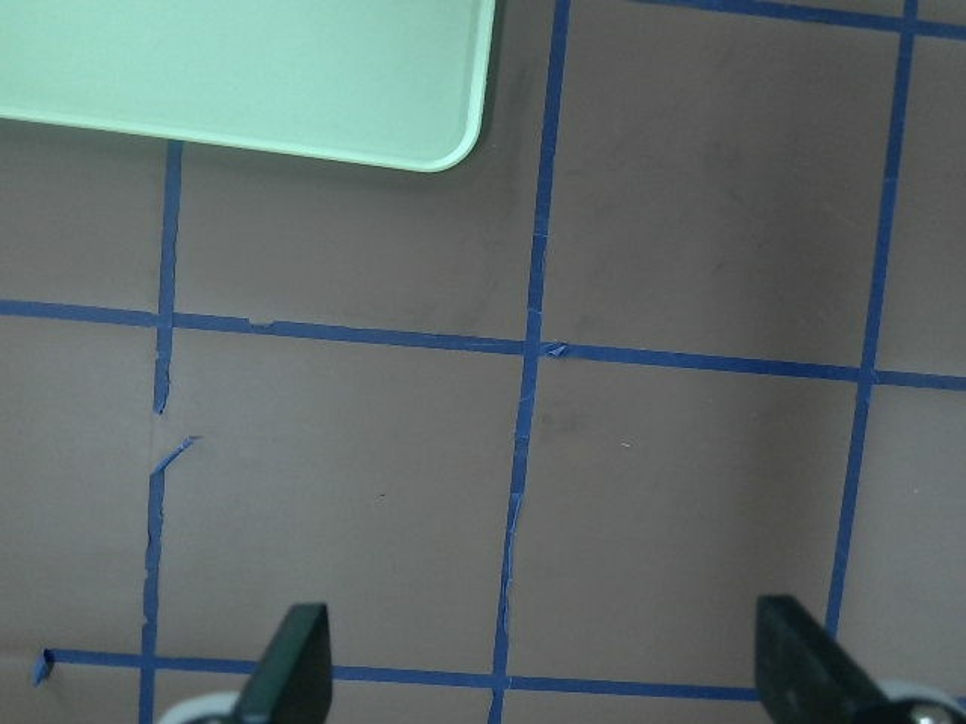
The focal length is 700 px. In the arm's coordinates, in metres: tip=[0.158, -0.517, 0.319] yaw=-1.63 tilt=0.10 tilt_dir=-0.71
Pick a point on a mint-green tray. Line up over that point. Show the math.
Mint-green tray: at (364, 82)
Spot straight below the gripper: (481, 437)
Error right in the picture: about -0.070 m
Error up in the picture: about 0.233 m
Picture right, in the arm's axes = (cos(yaw), sin(yaw)) = (cos(-1.63), sin(-1.63)) = (-0.059, -0.998)
Picture up, in the arm's axes = (-sin(yaw), cos(yaw)) = (0.998, -0.059)
Move = error right * picture right + error up * picture up = -0.070 * (-0.059, -0.998) + 0.233 * (0.998, -0.059) = (0.237, 0.056) m
Target = tip + move = (0.158, -0.517) + (0.237, 0.056) = (0.395, -0.461) m
Distance to move = sqrt(0.237^2 + 0.056^2) = 0.244 m
Already lined up (within 0.02 m)? 0.244 >= 0.02, so no
